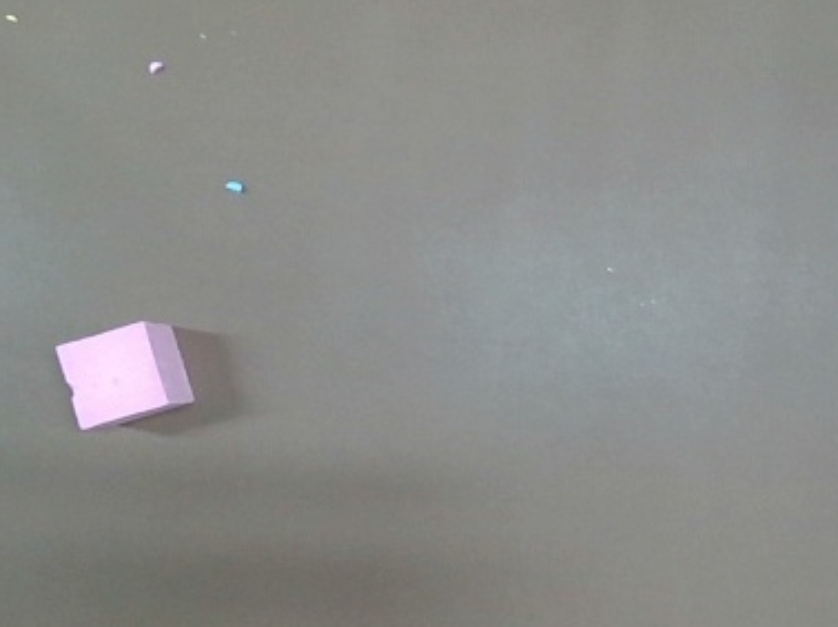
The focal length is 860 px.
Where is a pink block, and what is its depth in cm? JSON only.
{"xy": [125, 373], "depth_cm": 57.8}
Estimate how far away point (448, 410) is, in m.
0.646
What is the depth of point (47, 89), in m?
0.636
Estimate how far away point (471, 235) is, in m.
0.649
